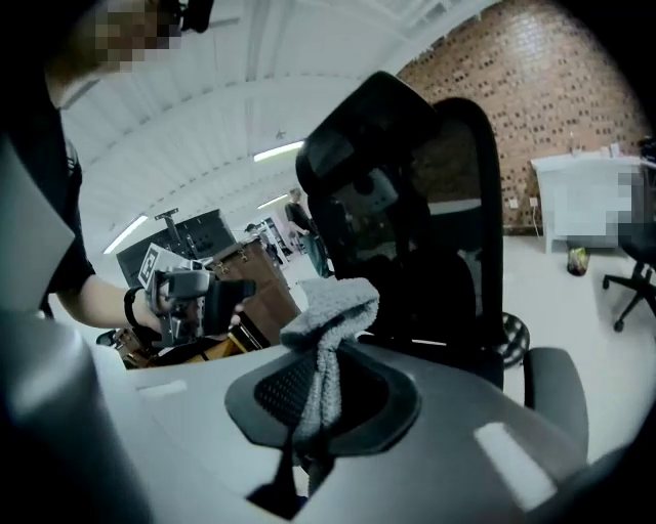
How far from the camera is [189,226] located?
49.72 inches

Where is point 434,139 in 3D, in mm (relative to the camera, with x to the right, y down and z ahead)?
(182, -213, 196)

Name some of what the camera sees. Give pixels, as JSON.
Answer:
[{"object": "cloth", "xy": [328, 308]}]

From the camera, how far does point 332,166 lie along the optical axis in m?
0.35

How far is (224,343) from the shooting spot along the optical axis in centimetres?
65.9

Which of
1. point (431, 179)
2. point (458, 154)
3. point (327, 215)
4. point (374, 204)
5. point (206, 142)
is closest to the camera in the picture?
point (458, 154)

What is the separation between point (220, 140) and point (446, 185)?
9.996 feet

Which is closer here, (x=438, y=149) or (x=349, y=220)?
(x=438, y=149)

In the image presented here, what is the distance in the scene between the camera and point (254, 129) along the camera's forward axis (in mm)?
1964

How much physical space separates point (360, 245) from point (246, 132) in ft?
9.72

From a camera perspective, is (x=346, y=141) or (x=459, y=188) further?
(x=346, y=141)

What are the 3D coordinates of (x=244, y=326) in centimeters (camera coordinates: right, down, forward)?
(-46.8, 35.8, 76.1)

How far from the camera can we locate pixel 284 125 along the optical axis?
222.3cm

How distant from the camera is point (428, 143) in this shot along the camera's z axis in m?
0.21

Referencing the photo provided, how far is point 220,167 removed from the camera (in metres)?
2.41

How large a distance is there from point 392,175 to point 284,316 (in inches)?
35.29

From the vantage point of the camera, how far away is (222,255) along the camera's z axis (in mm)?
694

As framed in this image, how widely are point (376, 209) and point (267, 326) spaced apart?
864mm
